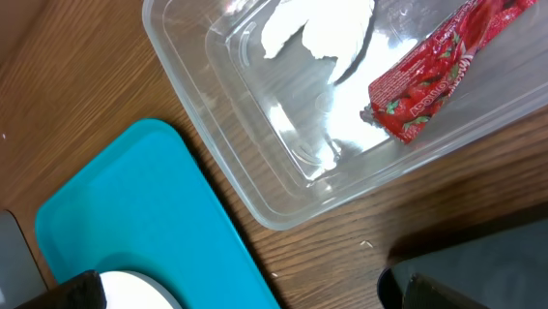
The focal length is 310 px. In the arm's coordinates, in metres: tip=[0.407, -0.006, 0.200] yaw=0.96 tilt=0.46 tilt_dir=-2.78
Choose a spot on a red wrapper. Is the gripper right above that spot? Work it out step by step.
Red wrapper: at (411, 91)
Where the gripper would land: (319, 201)
Offset right in the image ≈ 0.050 m
Offset up in the image ≈ 0.070 m
Image right, in the arm's axes = (cos(yaw), sin(yaw)) = (cos(0.96), sin(0.96)) = (0.574, 0.819)
Image up, in the arm's axes = (-sin(yaw), cos(yaw)) = (-0.819, 0.574)
Move = offset right × image right + offset up × image up = 0.050 × (0.574, 0.819) + 0.070 × (-0.819, 0.574) = (-0.029, 0.081) m
Goal = tip + move = (0.407, -0.006) + (-0.029, 0.081) = (0.378, 0.075) m
Length of the move = √((-0.029)² + 0.081²) = 0.086 m
Lined up (within 0.02 m)? 0.086 ≥ 0.02, so no
